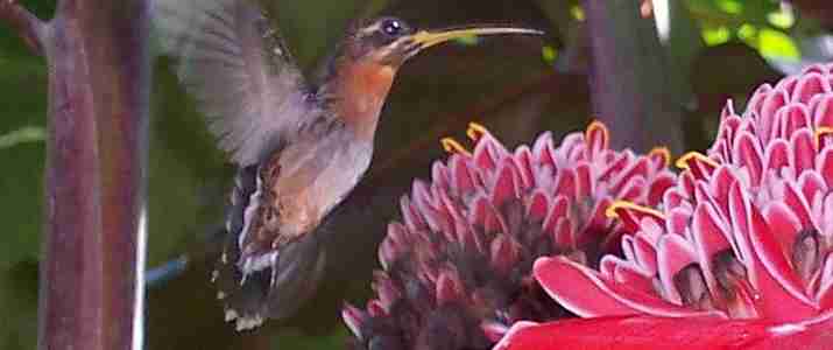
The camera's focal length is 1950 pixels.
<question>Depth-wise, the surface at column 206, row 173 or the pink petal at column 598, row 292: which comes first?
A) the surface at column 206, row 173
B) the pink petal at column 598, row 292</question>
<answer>B</answer>
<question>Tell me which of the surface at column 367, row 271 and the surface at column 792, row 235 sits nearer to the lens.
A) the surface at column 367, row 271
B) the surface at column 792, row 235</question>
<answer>B</answer>
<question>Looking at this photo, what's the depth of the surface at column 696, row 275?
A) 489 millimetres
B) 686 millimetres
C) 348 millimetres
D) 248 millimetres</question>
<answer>A</answer>
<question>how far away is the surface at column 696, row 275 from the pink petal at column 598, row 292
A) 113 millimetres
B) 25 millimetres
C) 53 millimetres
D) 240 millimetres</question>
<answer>B</answer>
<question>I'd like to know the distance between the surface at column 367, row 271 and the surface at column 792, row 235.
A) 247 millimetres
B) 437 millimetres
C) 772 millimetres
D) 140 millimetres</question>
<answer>D</answer>
